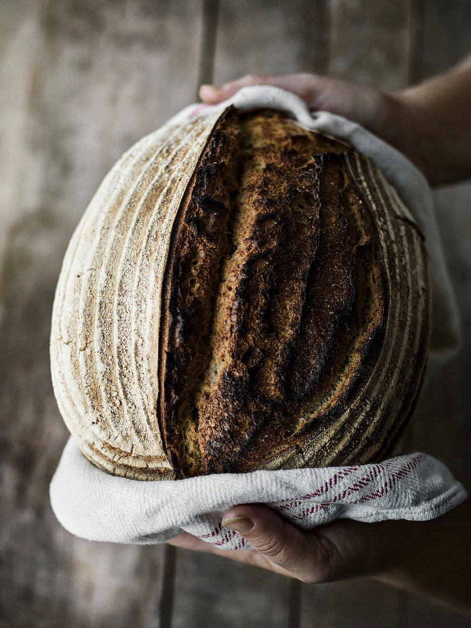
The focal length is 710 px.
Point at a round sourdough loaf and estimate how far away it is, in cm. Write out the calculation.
Location: (239, 305)
Edges: (57, 399), (409, 220)
Size in pixels = sqrt((409 - 57)**2 + (399 - 220)**2) = 395 px
Actual size ~ 24.0 cm
Depth = focal length * actual size / size in pixels = 710 * 24.0 / 395 = 43.1 cm
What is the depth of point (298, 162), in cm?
45.8
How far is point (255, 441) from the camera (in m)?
0.418
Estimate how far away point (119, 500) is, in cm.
43.3
